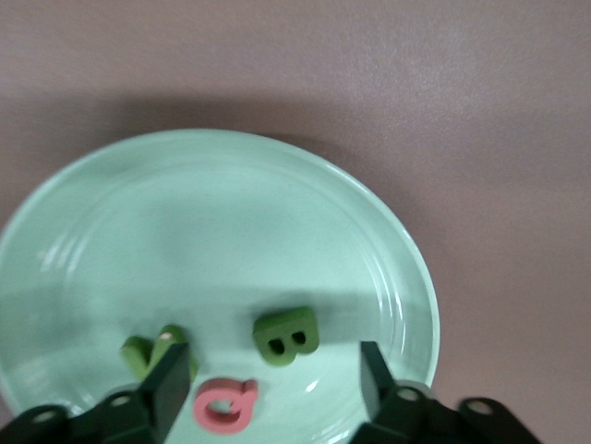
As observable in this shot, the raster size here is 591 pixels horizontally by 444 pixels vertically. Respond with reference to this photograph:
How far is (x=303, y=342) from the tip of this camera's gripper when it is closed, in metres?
0.018

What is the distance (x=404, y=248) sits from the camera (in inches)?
5.78

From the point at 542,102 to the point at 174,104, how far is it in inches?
6.24

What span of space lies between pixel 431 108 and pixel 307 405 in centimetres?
16.3

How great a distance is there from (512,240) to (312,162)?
110mm

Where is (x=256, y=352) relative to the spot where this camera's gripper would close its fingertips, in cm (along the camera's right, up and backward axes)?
(-1.1, -0.7, -2.1)

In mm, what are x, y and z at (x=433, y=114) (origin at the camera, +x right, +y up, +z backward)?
(59, 47, -154)

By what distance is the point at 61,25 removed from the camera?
0.143 metres

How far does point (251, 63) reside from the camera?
0.148 m

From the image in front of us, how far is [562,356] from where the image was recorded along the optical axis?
0.193m

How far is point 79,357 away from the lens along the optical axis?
0.179m

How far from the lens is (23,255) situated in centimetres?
14.7

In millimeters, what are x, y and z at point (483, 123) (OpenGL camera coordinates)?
(82, 44, -156)

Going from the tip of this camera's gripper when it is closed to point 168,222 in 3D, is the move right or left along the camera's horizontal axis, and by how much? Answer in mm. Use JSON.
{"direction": "left", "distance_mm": 48}

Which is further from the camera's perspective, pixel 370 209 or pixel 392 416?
pixel 370 209

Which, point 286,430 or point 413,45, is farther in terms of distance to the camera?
point 286,430

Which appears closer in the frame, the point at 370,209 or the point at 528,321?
the point at 370,209

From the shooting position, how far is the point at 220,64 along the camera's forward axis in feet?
0.485

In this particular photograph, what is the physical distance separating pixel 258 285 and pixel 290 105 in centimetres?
8.4

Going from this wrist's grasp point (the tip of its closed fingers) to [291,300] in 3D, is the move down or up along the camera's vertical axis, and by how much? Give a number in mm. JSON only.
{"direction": "up", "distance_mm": 22}

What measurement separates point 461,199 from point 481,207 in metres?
0.011

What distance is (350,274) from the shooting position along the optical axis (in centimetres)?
17.1

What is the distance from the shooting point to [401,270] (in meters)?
0.157

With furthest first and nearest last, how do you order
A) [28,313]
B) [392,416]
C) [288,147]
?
[28,313] → [288,147] → [392,416]

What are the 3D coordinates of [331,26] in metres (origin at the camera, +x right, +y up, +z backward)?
(0.014, 0.080, -0.144)

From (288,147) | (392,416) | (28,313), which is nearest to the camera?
(392,416)

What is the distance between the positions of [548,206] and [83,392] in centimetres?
24.7
